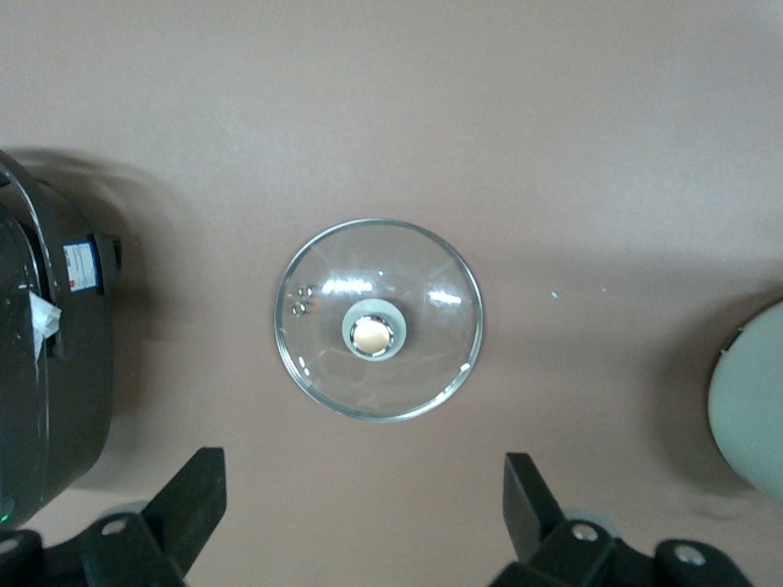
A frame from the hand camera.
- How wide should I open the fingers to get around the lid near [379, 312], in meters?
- Roughly 0.24m.
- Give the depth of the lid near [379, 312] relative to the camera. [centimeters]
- 50cm or so.
